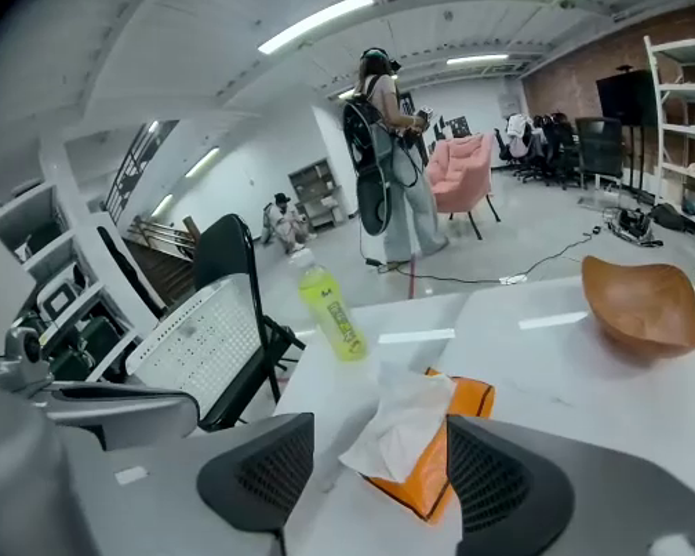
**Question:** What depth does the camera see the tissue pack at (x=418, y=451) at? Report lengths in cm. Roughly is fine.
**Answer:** 15

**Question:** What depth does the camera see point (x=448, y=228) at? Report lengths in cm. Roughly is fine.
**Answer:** 197

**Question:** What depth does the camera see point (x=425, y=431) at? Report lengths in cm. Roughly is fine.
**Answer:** 16

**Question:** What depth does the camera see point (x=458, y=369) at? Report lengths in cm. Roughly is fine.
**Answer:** 27

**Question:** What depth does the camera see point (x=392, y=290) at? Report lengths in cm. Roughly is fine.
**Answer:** 136

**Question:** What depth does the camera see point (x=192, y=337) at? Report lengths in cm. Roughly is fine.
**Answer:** 44

